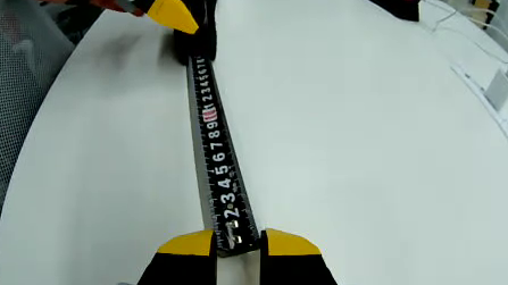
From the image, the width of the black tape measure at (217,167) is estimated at 3 centimetres.
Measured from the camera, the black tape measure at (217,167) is 16 centimetres away.
